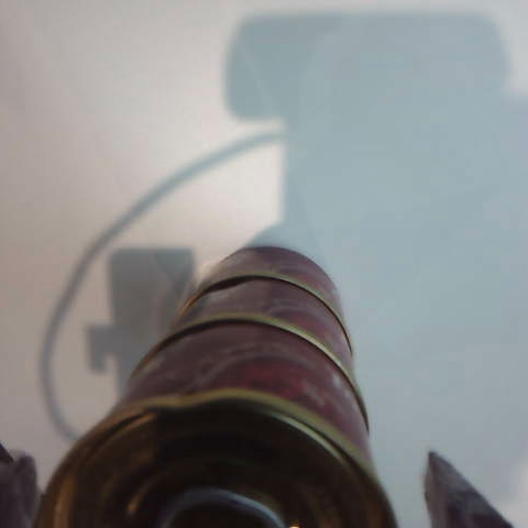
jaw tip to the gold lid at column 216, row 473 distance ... 22 mm
